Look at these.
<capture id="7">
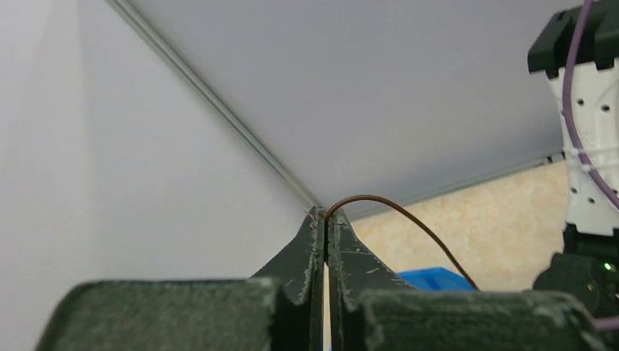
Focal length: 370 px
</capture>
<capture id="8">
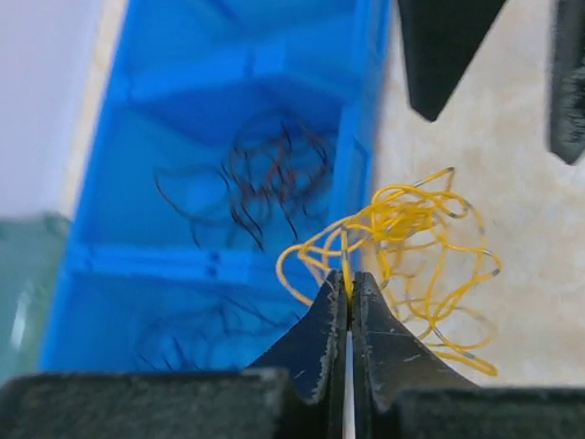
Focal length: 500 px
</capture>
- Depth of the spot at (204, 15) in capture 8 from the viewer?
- ~56 centimetres
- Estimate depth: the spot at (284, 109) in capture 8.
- ~42 centimetres
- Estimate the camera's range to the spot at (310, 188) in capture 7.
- ~113 centimetres
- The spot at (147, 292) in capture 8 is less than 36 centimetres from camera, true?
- No
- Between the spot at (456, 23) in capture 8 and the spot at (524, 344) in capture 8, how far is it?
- ~23 centimetres
